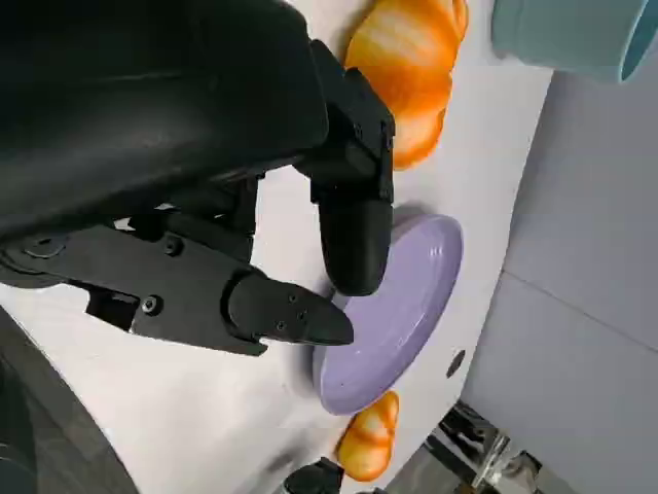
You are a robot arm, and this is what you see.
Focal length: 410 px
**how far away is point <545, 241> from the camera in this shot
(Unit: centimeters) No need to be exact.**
53

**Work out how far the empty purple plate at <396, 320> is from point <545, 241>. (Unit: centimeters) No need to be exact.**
26

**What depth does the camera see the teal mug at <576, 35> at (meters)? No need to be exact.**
0.26

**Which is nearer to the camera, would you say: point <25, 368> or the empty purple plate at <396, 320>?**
empty purple plate at <396, 320>

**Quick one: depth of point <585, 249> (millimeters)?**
497

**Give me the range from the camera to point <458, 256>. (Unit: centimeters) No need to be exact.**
39

